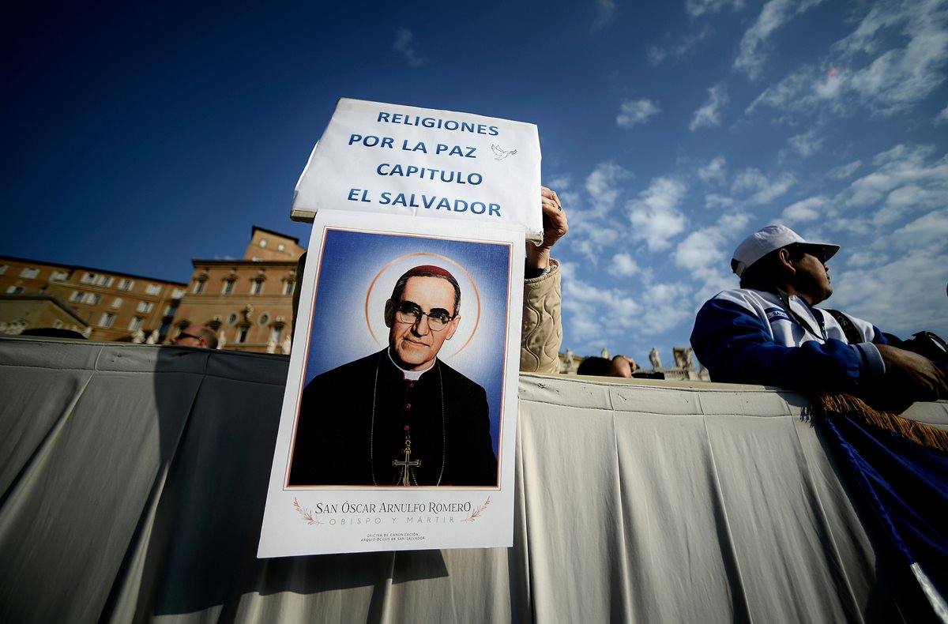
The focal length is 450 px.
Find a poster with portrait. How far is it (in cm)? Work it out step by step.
Pixel: (400, 389)
Edge pixels: (369, 548), (431, 221)
Apparent size = √((431 - 369)² + (548 - 221)²) = 333 px
True size ≈ 42.3 cm
Depth = focal length · true size / apparent size = 450 · 42.3 / 333 = 57.2 cm
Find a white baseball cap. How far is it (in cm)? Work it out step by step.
Pixel: (773, 244)
Edge pixels: (734, 250), (837, 245)
Apparent size = √((837 - 734)² + (250 - 245)²) = 103 px
True size ≈ 25.7 cm
Depth = focal length · true size / apparent size = 450 · 25.7 / 103 = 112.3 cm
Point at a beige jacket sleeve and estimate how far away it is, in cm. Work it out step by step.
Pixel: (541, 322)
Edge pixels: (539, 372), (551, 260)
Apparent size = √((551 - 539)² + (372 - 260)²) = 113 px
True size ≈ 21.1 cm
Depth = focal length · true size / apparent size = 450 · 21.1 / 113 = 84.0 cm
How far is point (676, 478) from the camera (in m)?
0.709
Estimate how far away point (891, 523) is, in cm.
69.6
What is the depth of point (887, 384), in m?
0.779
